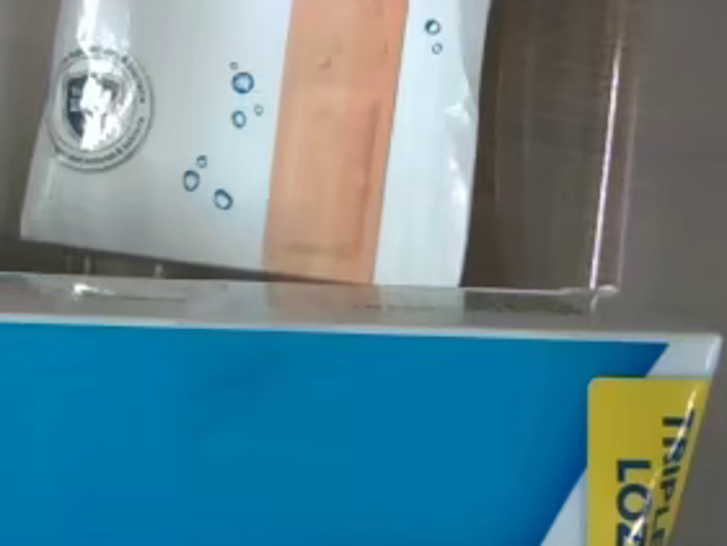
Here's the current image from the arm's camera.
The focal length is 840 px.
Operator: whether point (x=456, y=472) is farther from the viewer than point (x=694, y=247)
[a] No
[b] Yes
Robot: a
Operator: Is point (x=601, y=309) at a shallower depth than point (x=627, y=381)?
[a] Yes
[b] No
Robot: b
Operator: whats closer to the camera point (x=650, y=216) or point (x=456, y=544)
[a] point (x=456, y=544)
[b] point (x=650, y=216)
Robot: a
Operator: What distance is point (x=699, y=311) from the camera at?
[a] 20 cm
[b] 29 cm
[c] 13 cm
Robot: a
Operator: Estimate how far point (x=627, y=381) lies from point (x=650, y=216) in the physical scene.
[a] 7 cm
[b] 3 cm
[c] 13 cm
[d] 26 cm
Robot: c
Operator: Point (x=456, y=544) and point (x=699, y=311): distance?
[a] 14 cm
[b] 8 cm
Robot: a
